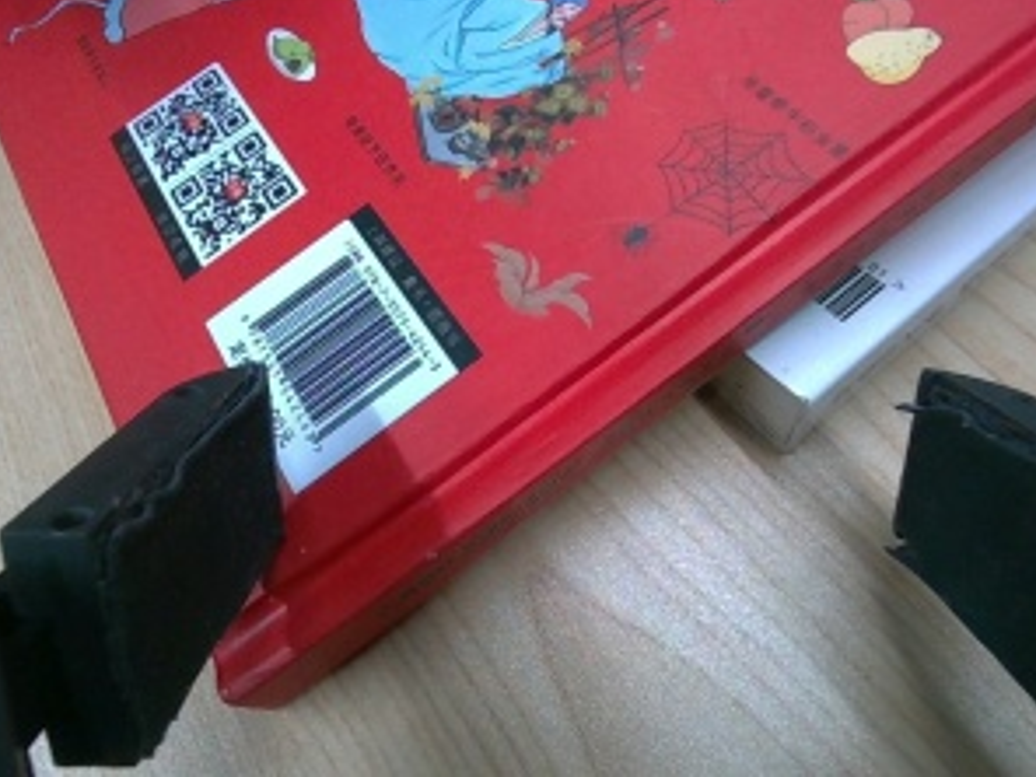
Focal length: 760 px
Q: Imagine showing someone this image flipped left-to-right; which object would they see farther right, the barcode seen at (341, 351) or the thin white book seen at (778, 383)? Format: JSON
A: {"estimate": "the barcode"}
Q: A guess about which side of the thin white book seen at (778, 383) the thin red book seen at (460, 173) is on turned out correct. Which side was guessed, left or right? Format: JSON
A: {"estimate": "left"}
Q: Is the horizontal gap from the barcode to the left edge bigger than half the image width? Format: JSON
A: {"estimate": "no"}
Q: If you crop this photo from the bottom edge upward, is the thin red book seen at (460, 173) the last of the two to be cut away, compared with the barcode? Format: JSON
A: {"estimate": "yes"}
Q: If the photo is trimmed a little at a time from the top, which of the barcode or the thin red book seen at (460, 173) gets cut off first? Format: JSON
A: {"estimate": "the thin red book"}
